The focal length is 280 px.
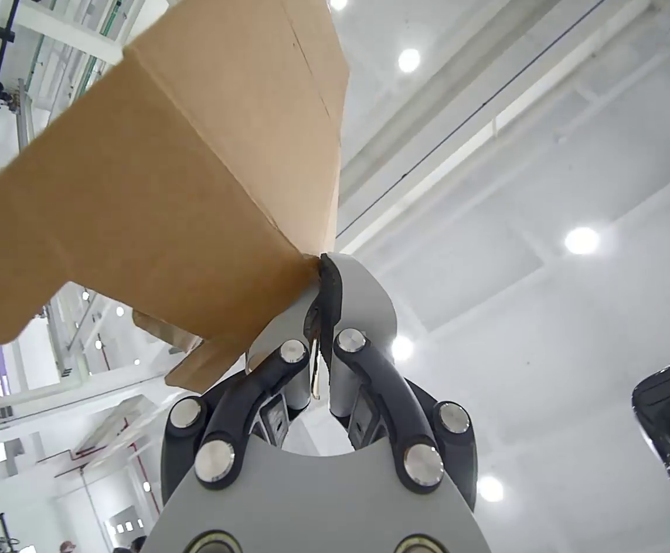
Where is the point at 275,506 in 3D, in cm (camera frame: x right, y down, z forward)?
(-1.1, 4.2, 5.1)

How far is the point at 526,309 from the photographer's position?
3413mm

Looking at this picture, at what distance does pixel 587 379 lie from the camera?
2.898m

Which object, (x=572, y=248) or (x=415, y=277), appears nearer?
(x=572, y=248)

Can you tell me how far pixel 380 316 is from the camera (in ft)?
0.314

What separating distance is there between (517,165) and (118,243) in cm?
425.5

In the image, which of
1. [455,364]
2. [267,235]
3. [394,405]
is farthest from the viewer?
[455,364]

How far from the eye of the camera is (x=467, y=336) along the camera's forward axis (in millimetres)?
3892

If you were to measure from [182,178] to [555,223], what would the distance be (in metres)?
4.120

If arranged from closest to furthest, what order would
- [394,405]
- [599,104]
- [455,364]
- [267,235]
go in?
[394,405], [267,235], [599,104], [455,364]

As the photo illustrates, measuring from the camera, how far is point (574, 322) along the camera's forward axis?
119.67 inches

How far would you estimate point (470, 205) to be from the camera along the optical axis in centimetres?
373.3

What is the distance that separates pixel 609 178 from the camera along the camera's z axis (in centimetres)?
276.7

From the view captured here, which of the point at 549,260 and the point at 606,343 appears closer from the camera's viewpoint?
the point at 606,343

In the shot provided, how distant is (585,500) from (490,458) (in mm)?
1088

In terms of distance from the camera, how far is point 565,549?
281.2 centimetres

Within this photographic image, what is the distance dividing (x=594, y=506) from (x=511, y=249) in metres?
2.908

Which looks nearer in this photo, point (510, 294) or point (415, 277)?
point (510, 294)

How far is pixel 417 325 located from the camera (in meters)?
4.371

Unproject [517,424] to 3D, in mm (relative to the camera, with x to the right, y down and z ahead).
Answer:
(2224, 1834, 3394)

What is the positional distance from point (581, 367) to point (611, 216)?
1.642 metres

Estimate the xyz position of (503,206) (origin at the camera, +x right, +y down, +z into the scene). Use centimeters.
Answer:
(213.4, -88.2, 353.3)

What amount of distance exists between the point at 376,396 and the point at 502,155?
4.262m
